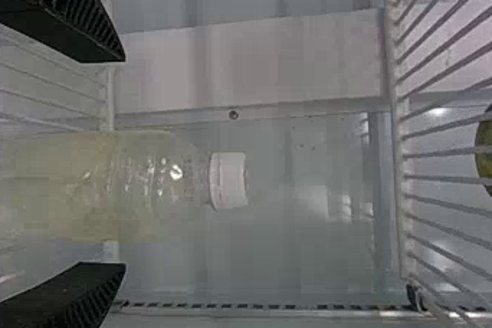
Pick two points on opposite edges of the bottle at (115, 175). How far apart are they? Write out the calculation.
Physical span ≈ 5.8 cm
Opposite edges: (115, 133), (115, 239)
Apparent span = 239 - 133 = 106 px
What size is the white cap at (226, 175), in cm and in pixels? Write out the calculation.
Physical span ≈ 2.9 cm
Opposite edges: (226, 152), (228, 207)
Apparent span = √((228 - 226)² + (207 - 152)²) = 55 px
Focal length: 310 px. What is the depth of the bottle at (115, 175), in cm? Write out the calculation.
Depth = focal length × physical span / apparent span = 310 × 5.8 / 106 = 17.0 cm
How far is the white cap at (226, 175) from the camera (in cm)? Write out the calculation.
Depth = focal length × physical span / apparent span = 310 × 2.9 / 55 = 16.3 cm
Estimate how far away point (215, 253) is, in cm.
33.0
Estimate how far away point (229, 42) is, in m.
0.308
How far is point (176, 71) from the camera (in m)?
0.315
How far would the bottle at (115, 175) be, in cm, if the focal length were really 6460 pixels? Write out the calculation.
Depth = focal length × physical span / apparent span = 6460 × 5.8 / 106 = 353.5 cm
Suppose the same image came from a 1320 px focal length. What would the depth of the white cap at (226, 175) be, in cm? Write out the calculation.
Depth = focal length × physical span / apparent span = 1320 × 2.9 / 55 = 69.6 cm
